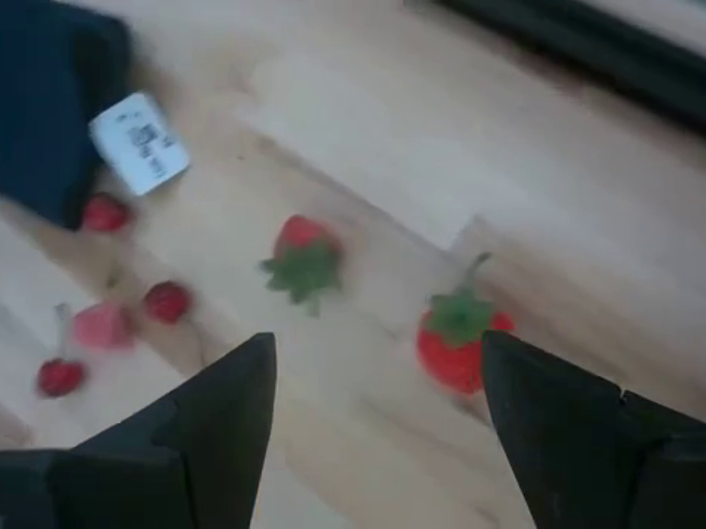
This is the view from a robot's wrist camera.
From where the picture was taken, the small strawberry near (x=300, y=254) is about 0.205 metres away.
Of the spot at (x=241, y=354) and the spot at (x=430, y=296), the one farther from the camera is the spot at (x=430, y=296).
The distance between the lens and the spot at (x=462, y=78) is 0.223 metres.
